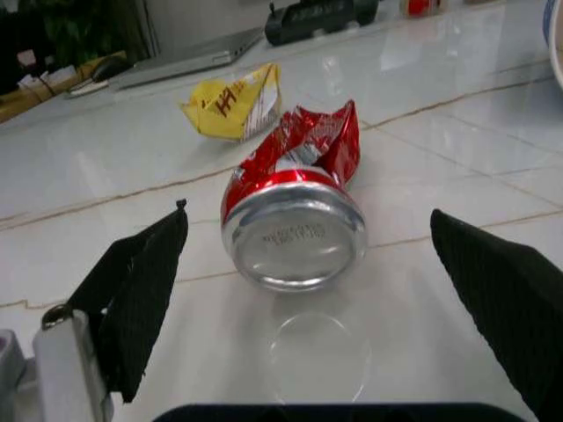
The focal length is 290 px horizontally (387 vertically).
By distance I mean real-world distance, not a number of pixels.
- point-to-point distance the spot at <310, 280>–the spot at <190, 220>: 12 centimeters.
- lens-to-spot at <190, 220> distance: 22 centimeters.
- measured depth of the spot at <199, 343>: 14 centimeters.
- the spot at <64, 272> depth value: 21 centimeters.
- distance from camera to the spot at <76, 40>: 203 centimeters.
